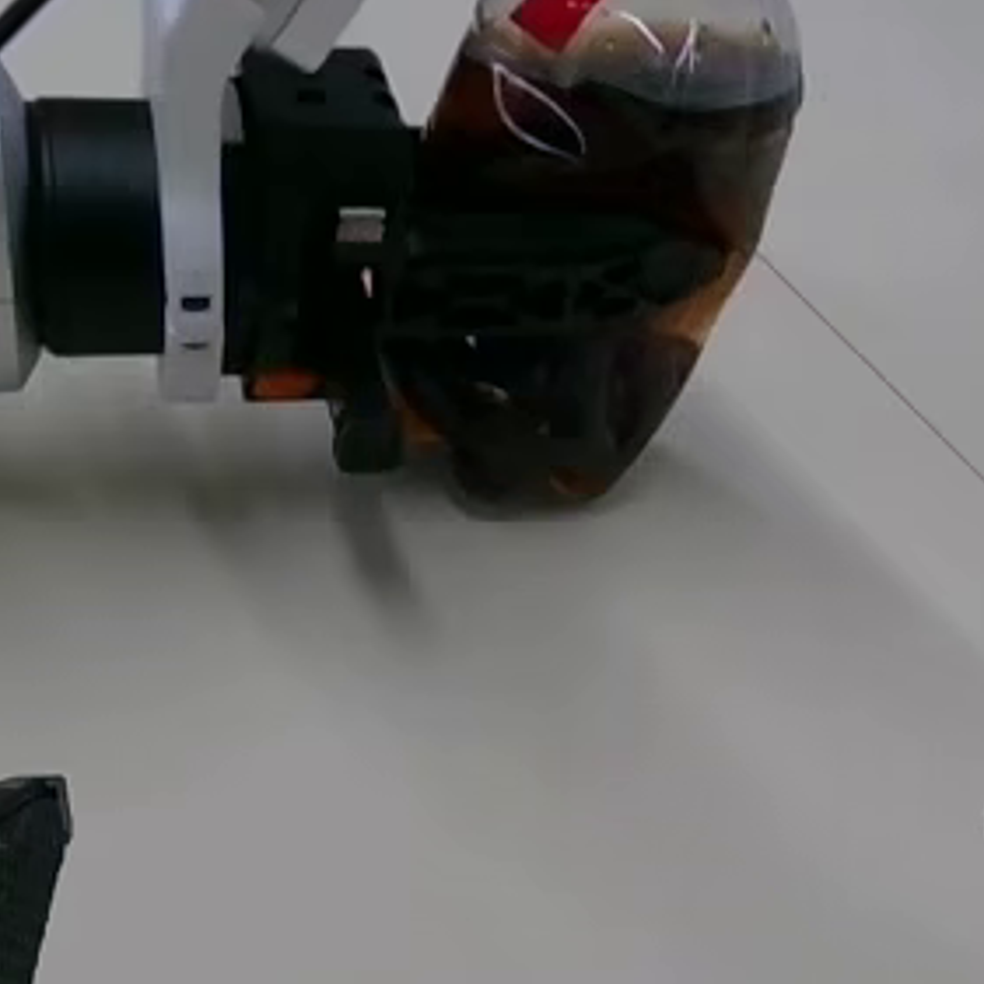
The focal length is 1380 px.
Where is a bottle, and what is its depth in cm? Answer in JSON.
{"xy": [625, 92], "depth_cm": 26.3}
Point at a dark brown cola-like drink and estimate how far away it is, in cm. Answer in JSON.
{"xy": [544, 411], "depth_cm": 30.0}
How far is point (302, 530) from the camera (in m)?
0.313
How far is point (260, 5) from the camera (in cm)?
23.1
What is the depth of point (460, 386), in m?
0.293
